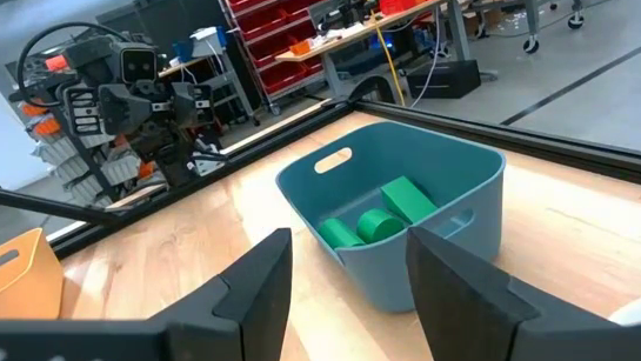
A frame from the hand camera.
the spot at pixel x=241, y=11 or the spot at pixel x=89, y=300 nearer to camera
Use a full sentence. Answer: Between the spot at pixel x=241, y=11 and the spot at pixel x=89, y=300, the one closer to the camera is the spot at pixel x=89, y=300.
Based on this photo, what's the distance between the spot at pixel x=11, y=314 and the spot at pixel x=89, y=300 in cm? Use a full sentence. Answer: As the crow flies, the spot at pixel x=11, y=314 to the spot at pixel x=89, y=300 is 8.2 centimetres.
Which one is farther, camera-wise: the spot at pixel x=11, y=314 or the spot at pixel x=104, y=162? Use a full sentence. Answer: Comparing the spot at pixel x=104, y=162 and the spot at pixel x=11, y=314, the more distant object is the spot at pixel x=104, y=162.
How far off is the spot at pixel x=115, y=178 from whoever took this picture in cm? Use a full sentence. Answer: Looking through the camera, the spot at pixel x=115, y=178 is about 256.5 centimetres away.
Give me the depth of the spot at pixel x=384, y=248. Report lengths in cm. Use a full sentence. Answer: Relative to the camera, the spot at pixel x=384, y=248 sits at a depth of 24.8 centimetres.
